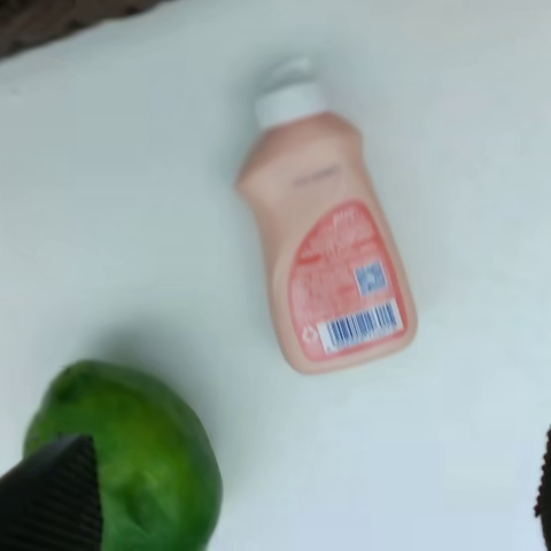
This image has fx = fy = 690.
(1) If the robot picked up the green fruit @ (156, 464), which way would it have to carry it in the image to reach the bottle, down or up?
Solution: up
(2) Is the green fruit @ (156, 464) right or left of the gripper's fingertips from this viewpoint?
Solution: left
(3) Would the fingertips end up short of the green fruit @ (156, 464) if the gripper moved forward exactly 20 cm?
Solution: no
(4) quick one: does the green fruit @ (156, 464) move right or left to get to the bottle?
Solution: right
